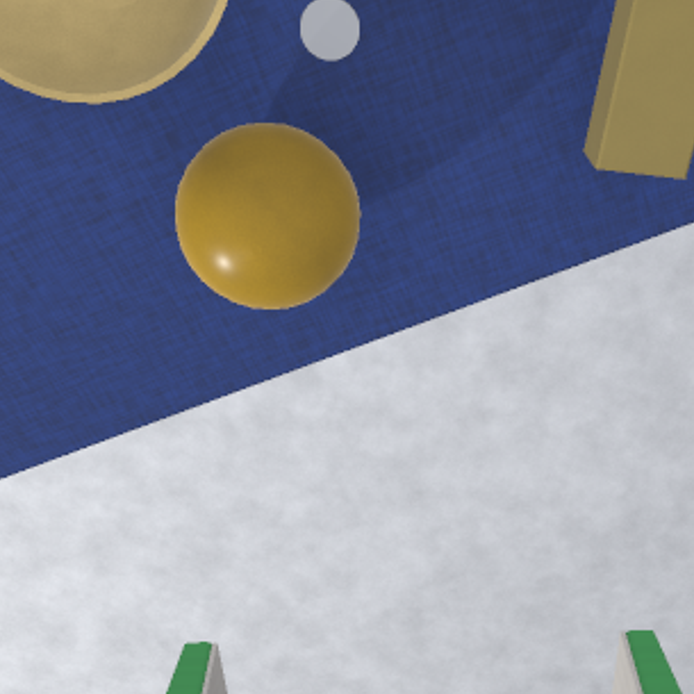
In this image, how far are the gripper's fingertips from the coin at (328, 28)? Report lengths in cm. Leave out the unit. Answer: 25.8
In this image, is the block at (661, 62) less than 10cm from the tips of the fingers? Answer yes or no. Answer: No.
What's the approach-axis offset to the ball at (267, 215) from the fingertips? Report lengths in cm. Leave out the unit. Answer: 18.6
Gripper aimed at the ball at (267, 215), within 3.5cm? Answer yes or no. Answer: No.
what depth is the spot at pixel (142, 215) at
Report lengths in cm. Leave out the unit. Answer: 37.1
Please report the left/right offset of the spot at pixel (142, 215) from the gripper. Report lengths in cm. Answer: 10.5 left
